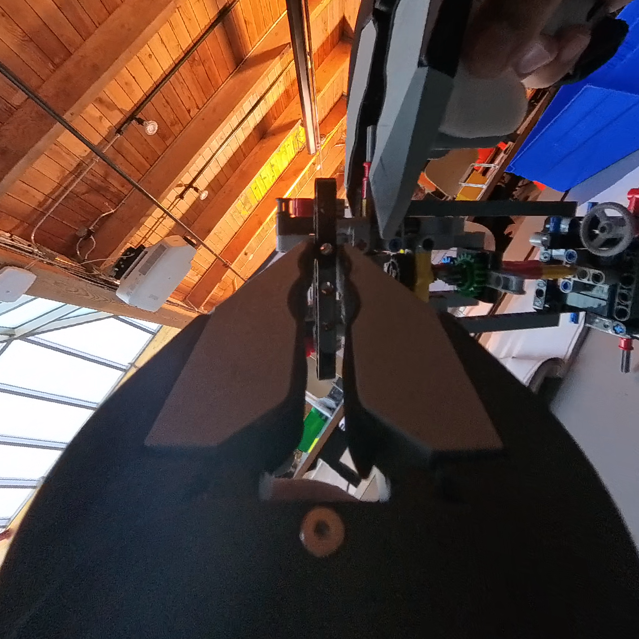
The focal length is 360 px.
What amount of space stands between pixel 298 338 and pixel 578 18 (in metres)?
0.188

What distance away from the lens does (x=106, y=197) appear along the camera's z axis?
3.256 m

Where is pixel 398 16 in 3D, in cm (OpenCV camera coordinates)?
(3.1, -12.0, 12.9)

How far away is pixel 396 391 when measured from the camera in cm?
7.6

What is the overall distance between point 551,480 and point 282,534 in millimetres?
44

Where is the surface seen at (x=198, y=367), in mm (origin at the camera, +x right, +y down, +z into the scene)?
(-27, 10, 82)

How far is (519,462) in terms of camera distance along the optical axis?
0.065 meters

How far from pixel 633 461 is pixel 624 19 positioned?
0.608 meters

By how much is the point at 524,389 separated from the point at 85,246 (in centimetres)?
404.4

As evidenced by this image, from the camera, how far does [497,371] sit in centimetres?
8.0

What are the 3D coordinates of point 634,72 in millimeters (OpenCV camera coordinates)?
(489, -385, 511)

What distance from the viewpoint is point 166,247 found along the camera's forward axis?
10.340 feet

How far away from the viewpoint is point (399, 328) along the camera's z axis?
91 mm

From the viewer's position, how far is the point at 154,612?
0.047m

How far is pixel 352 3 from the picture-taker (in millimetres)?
4389

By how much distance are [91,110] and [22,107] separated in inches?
18.58

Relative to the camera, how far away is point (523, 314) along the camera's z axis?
19.6 cm
